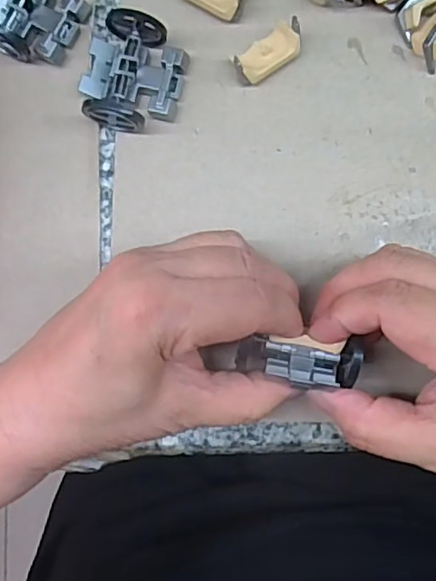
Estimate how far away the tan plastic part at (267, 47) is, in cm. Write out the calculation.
Edges: (238, 73), (300, 28)
True span ≈ 3.6 cm
Span in the image = √((300 - 238)² + (73 - 28)²) = 77 px
Focal length ≈ 580 px
Distance = focal length × true span / span in the image = 580 × 3.6 / 77 = 27.1 cm
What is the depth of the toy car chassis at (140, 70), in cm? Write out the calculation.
Edges: (145, 12), (112, 130)
True span ≈ 5.7 cm
Span in the image = √((145 - 112)² + (130 - 12)²) = 123 px
Distance = focal length × true span / span in the image = 580 × 5.7 / 123 = 26.9 cm
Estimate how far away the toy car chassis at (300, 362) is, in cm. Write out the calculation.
Edges: (236, 359), (363, 361)
True span ≈ 5.0 cm
Span in the image = √((363 - 236)² + (361 - 359)²) = 127 px
Distance = focal length × true span / span in the image = 580 × 5.0 / 127 = 22.8 cm
